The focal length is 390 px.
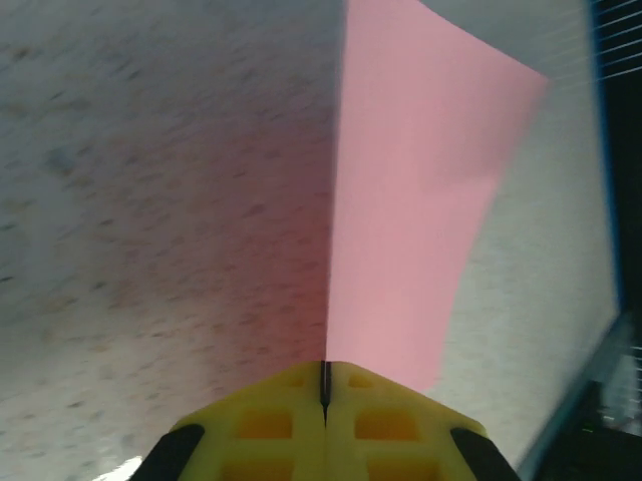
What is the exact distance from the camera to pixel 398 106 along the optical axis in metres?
0.240

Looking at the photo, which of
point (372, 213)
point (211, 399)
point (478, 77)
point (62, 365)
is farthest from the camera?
point (478, 77)

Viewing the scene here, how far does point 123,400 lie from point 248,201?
8.6 cm

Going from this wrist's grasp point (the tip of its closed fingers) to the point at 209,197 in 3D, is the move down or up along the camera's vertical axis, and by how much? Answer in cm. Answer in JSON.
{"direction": "up", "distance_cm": 5.1}

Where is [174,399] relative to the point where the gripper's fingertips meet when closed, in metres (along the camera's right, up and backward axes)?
(-0.055, -0.024, -0.049)

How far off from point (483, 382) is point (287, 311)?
0.648 ft

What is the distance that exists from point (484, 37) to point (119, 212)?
1.049 ft

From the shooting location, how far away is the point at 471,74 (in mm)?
304

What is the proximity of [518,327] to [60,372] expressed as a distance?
1.116 ft

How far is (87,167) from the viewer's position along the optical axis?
0.413 ft

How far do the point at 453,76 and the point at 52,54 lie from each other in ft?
0.831

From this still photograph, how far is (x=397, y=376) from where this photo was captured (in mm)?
229

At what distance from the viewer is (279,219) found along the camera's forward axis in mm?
176

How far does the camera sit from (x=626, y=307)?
2.043 feet

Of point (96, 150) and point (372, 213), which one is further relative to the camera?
point (372, 213)

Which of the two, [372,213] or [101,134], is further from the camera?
[372,213]

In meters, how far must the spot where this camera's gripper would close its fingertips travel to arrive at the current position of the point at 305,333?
0.091

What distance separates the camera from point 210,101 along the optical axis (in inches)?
6.11

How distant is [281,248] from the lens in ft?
0.577

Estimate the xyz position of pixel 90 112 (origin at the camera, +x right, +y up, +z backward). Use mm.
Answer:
(-76, 42, -127)

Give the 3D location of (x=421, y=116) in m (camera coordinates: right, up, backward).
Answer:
(0.066, 0.081, -0.256)

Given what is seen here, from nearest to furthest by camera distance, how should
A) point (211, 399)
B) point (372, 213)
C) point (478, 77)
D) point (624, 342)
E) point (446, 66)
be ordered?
point (211, 399), point (372, 213), point (446, 66), point (478, 77), point (624, 342)

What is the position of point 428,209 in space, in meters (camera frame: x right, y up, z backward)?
(0.071, 0.020, -0.258)

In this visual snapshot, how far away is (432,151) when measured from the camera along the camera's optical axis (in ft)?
0.863

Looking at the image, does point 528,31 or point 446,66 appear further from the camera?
point 528,31

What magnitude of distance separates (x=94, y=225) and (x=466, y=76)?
0.920ft

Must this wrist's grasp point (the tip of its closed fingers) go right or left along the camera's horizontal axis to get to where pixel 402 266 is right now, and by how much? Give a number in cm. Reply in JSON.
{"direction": "right", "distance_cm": 4.8}
